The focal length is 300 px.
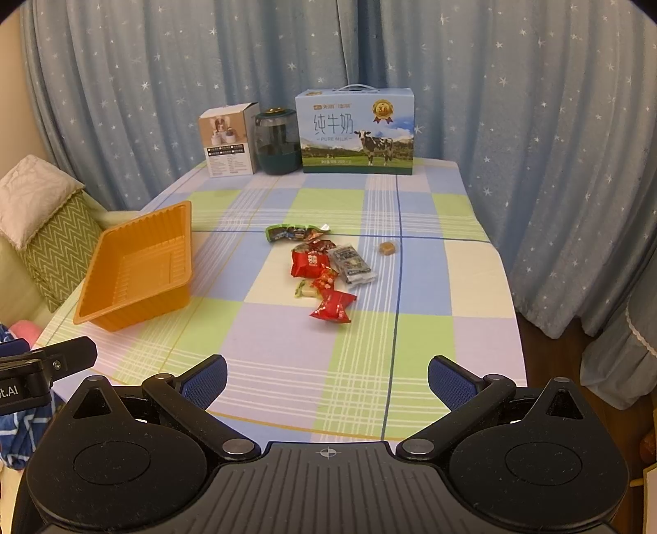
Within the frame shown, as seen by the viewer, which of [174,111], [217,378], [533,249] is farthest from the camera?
[533,249]

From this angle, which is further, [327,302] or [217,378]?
[327,302]

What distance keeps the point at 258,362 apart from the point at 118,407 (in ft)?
1.02

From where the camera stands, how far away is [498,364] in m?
0.33

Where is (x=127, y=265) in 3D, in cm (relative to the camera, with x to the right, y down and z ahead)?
(-40.9, -4.0, 53.2)

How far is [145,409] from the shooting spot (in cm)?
7.6

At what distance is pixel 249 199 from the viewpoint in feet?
2.20

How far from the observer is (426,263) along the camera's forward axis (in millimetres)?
473

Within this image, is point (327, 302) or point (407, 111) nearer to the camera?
point (327, 302)

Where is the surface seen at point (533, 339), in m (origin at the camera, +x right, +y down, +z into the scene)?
(0.944, 0.251, 1.167)

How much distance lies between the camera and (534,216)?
95.8 cm

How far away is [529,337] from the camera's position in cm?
118.0

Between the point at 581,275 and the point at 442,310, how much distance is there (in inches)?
39.22

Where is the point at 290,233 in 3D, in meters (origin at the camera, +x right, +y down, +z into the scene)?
(-0.063, -0.090, 0.523)

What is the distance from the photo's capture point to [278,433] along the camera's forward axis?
11.66 inches

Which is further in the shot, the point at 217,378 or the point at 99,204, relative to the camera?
the point at 99,204

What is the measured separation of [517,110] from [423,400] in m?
0.85

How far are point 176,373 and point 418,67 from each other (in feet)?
2.97

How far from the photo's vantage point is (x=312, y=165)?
2.405ft

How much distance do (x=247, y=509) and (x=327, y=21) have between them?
0.90 m

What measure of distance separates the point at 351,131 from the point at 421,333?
1.678 ft

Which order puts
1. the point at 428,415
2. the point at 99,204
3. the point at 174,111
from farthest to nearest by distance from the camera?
the point at 99,204 > the point at 174,111 > the point at 428,415

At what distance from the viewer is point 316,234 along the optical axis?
0.53m
